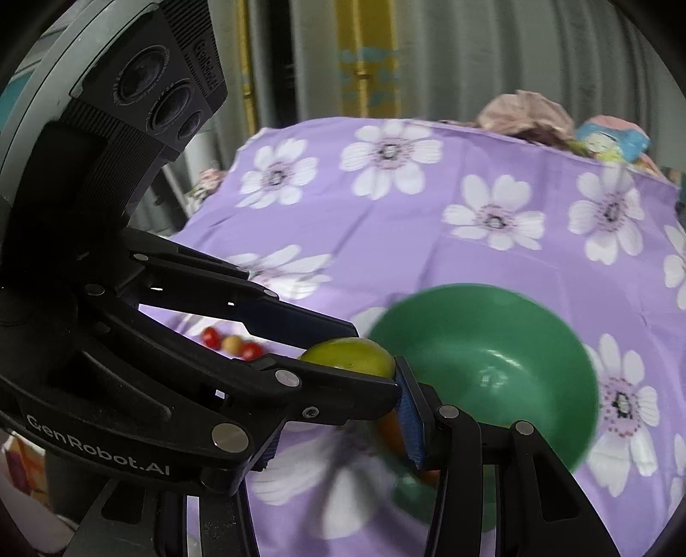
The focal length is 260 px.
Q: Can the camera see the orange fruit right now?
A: yep
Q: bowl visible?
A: yep
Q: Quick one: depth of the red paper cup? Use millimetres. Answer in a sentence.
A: I don't see the red paper cup anywhere in the frame.
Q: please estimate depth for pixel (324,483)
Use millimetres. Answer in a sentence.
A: The camera is separated from pixel (324,483) by 148 mm.
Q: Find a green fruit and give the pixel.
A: (349,361)
